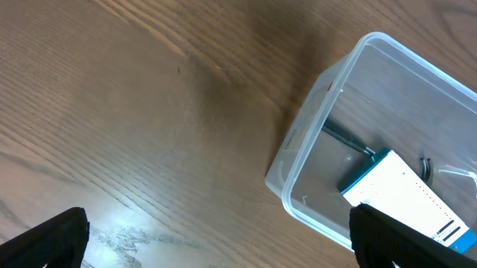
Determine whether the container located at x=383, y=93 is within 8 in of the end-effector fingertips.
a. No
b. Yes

a. No

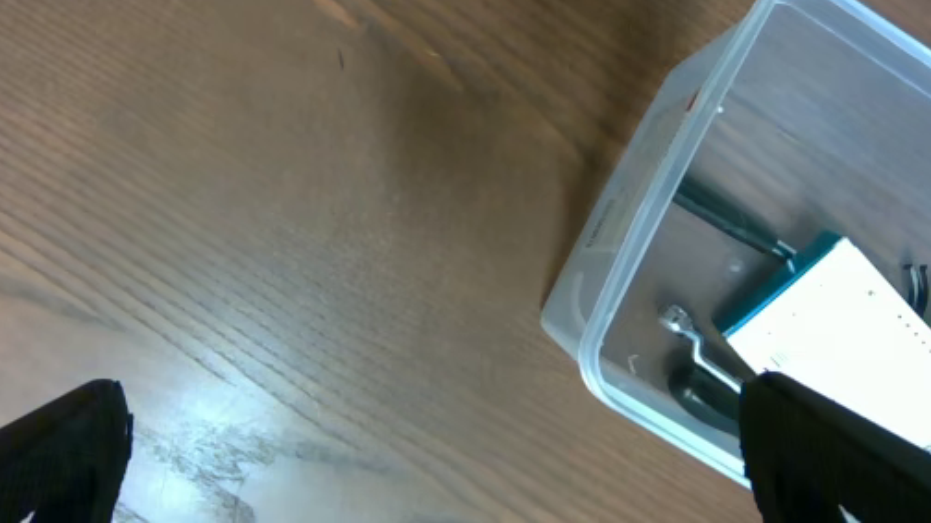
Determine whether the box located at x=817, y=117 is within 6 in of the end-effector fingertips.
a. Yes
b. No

b. No

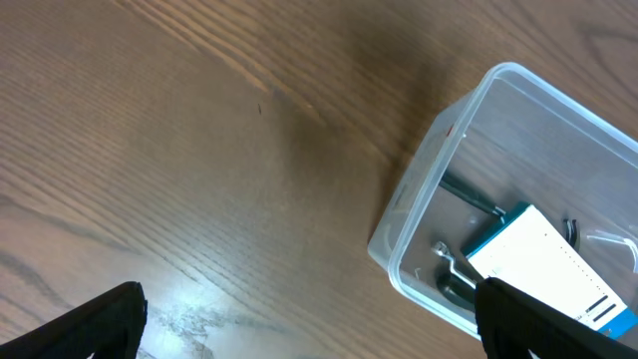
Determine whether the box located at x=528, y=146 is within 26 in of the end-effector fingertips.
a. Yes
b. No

a. Yes

